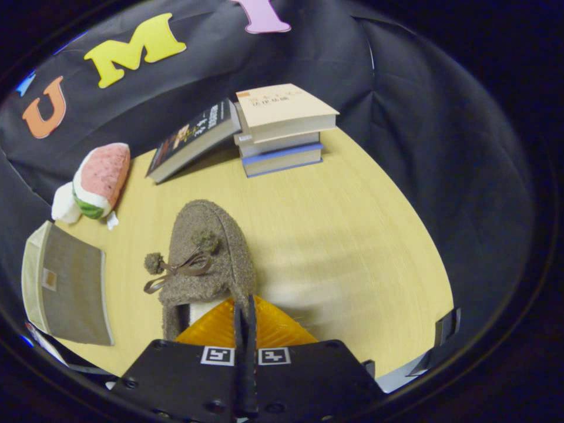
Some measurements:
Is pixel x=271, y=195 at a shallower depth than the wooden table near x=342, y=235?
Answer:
no
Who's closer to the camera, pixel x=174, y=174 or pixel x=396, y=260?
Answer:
pixel x=396, y=260
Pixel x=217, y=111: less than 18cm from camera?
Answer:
no
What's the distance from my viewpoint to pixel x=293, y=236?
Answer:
28.2cm
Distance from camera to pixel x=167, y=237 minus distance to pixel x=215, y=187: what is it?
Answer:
-6.8cm
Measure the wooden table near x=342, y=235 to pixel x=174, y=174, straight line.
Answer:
41.8cm
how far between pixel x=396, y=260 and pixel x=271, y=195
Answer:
24.6cm
